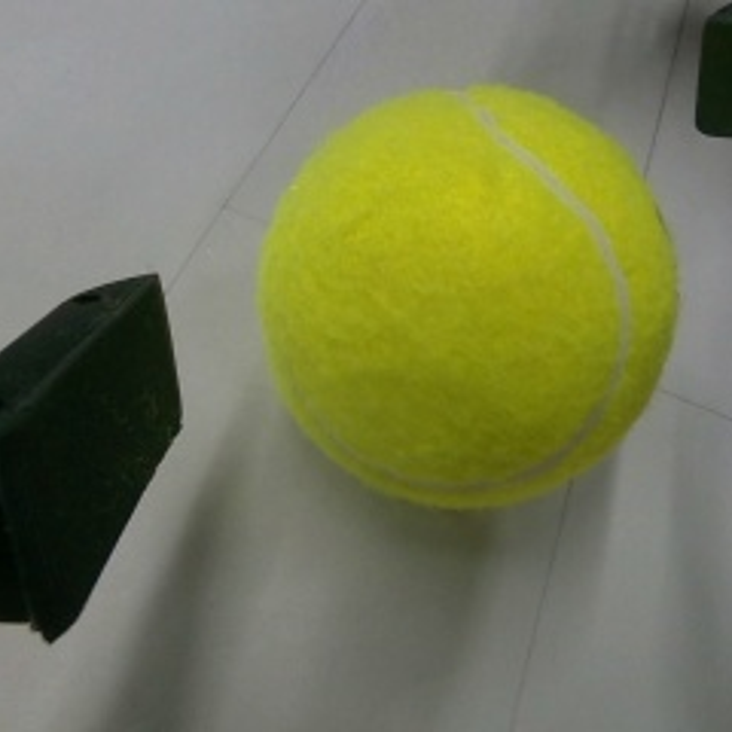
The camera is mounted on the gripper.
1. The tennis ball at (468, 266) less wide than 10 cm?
Yes.
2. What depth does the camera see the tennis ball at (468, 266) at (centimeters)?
8 cm.
